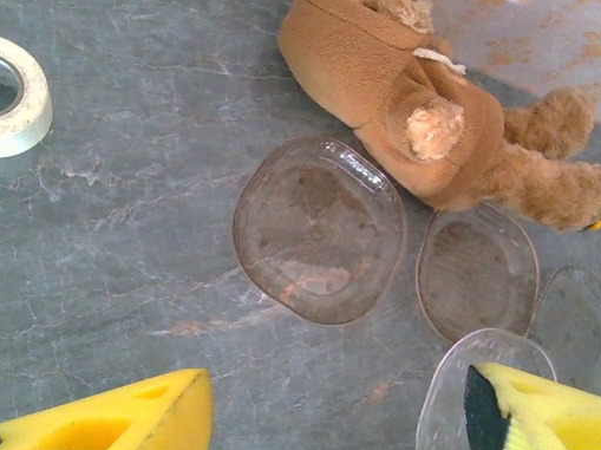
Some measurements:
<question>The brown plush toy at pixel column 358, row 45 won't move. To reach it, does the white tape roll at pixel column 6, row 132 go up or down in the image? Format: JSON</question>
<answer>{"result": "up"}</answer>
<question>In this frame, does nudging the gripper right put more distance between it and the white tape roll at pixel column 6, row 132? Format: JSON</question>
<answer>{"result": true}</answer>
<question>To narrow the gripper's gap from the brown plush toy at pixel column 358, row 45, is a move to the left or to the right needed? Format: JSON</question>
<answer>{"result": "right"}</answer>
